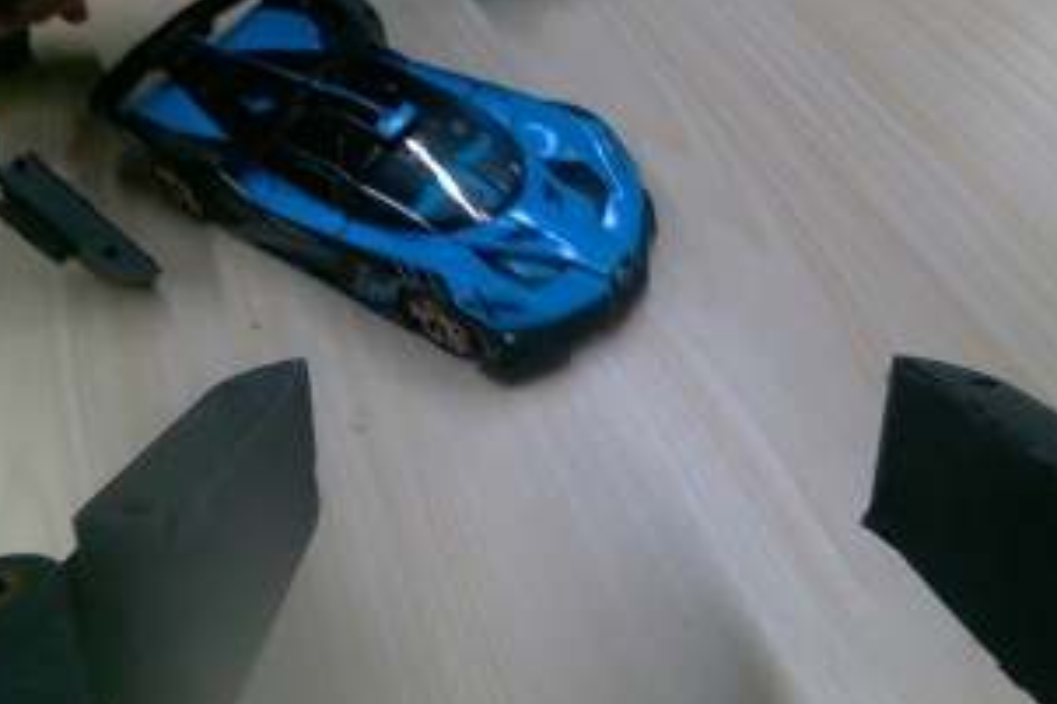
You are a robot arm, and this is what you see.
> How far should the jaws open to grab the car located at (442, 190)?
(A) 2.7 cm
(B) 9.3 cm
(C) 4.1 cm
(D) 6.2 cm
(D)
